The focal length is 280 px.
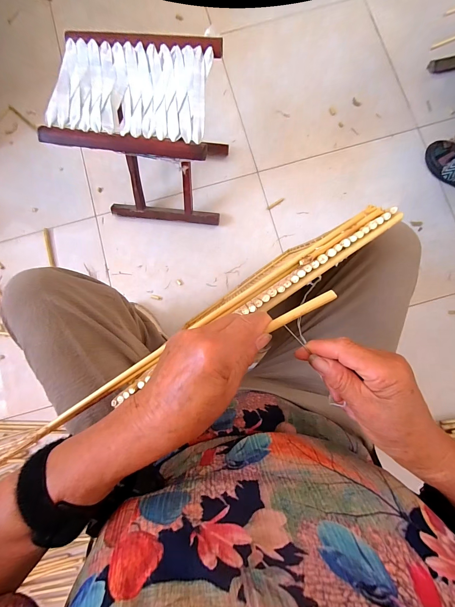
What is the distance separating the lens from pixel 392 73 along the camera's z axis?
0.806 m

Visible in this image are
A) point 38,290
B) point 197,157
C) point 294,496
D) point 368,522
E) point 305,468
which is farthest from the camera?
point 197,157

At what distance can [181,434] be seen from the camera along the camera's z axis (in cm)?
19.2

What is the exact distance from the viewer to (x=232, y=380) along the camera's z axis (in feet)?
0.677

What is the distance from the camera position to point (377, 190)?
772 mm

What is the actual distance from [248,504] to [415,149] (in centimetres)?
96.6

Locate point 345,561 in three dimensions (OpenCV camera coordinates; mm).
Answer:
(70, 152, 164)

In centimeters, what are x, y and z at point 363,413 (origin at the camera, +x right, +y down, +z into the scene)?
(10.6, 8.6, 21.6)

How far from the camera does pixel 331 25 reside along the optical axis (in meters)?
0.824

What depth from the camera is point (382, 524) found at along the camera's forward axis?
0.181 m

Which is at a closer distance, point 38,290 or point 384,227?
point 384,227

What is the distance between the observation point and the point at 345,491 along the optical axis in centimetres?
20.5

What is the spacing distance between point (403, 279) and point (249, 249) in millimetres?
472

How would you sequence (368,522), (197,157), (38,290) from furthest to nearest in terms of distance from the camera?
(197,157) → (38,290) → (368,522)

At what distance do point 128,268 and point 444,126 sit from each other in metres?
0.982

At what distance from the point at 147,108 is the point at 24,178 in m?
0.530

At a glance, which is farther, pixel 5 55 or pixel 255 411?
pixel 5 55

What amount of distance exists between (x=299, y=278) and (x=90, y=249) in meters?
0.692

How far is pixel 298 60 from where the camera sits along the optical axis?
0.829 metres

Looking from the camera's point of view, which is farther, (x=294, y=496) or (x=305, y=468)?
(x=305, y=468)

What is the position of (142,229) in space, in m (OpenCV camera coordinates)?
(-0.238, -0.208, 0.781)

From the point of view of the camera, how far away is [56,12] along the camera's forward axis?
829mm

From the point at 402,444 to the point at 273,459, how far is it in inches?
4.00
